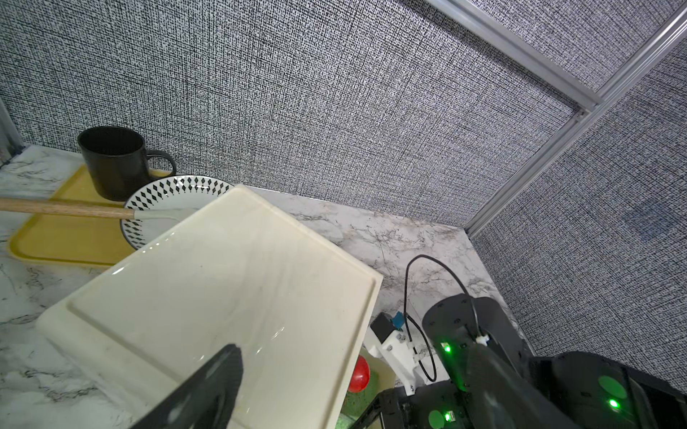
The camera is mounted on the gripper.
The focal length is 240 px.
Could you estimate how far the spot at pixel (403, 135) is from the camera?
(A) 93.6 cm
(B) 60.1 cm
B

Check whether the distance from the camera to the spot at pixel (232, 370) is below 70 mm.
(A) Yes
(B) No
B

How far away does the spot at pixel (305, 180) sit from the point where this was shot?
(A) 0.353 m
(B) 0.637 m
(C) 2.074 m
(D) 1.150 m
B

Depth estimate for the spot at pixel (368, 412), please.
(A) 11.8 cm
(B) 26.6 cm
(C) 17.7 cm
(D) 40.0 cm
B

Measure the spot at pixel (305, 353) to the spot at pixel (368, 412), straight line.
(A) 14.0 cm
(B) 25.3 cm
A

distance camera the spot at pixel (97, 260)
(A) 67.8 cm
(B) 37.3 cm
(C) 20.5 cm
B

